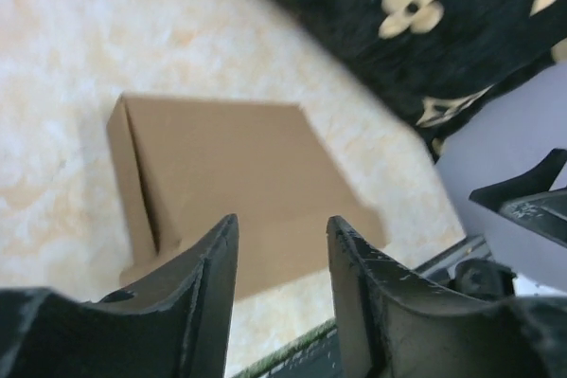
### Say how far the tool tip is from the box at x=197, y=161. Use mm. Digits only.
243

